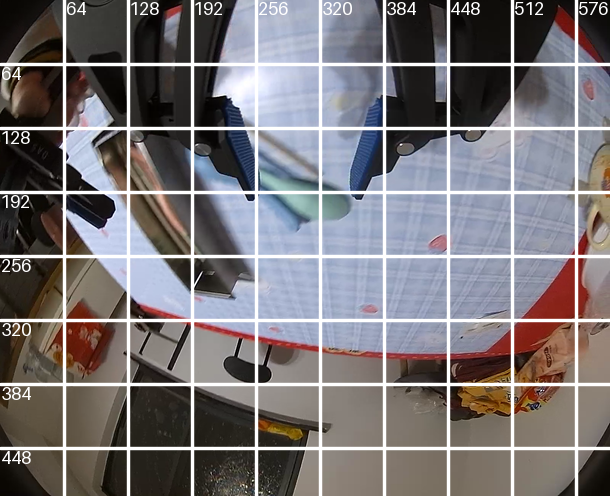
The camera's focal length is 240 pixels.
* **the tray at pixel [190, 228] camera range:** 25 cm
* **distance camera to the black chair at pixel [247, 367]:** 104 cm
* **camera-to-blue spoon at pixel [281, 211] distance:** 23 cm
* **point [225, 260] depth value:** 32 cm
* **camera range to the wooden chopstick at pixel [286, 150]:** 19 cm
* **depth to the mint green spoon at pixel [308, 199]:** 21 cm
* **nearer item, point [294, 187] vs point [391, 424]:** point [294, 187]
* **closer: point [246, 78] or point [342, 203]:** point [246, 78]
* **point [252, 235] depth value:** 28 cm
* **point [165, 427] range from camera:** 105 cm
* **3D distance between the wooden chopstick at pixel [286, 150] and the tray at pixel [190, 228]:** 14 cm
